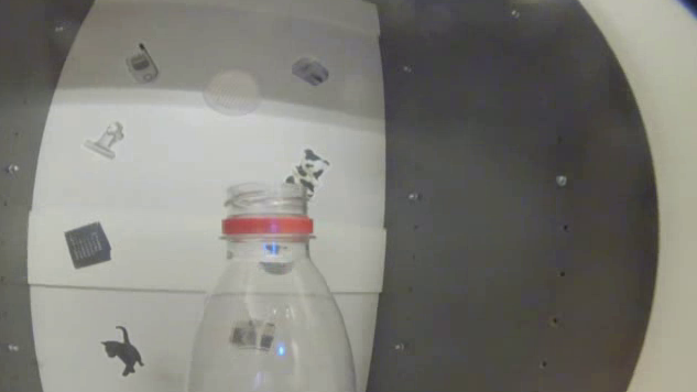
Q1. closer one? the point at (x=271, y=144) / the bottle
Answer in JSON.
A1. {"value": "bottle"}

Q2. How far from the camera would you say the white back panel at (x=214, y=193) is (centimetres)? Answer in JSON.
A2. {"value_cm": 32.1}

